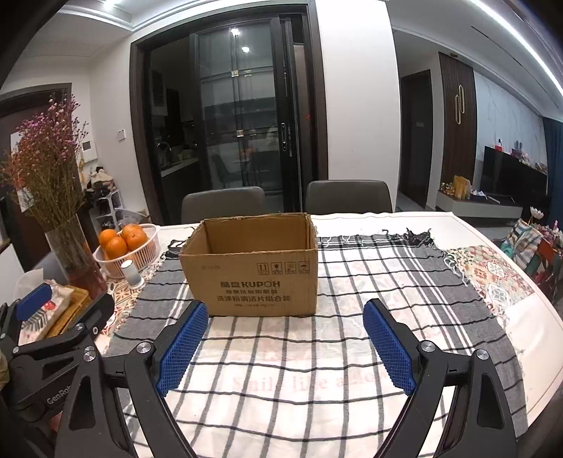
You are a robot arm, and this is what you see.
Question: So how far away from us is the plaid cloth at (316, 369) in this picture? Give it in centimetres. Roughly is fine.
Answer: It's roughly 29 centimeters from the lens.

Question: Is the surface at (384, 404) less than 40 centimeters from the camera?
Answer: Yes

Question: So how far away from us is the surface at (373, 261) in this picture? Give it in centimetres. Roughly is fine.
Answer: Somewhere near 53 centimeters.

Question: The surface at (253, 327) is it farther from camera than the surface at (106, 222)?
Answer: No

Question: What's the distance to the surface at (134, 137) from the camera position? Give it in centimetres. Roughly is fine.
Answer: The camera is 134 centimeters from the surface at (134, 137).

